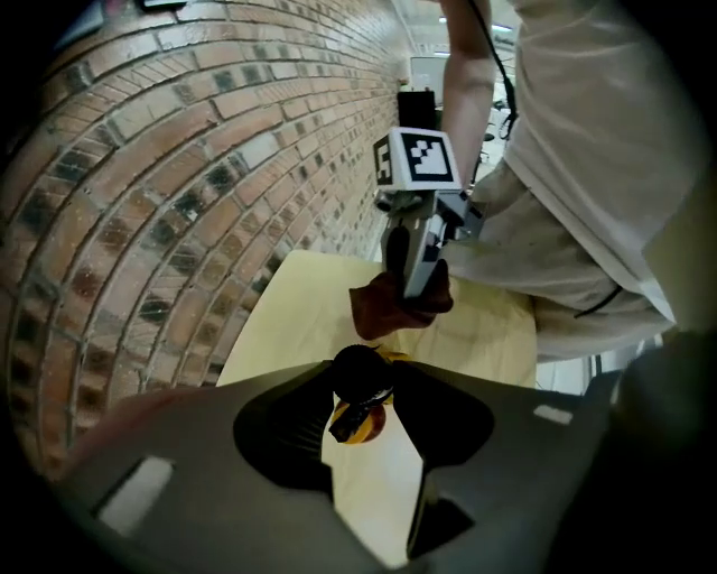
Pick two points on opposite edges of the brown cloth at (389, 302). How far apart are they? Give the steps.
True size ≈ 12.6 cm
Edges: (352, 311), (448, 289)
Apparent size = √((448 - 352)² + (311 - 289)²) = 98 px
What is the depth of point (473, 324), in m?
0.28
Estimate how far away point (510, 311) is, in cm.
27.3
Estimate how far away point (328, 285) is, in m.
0.38
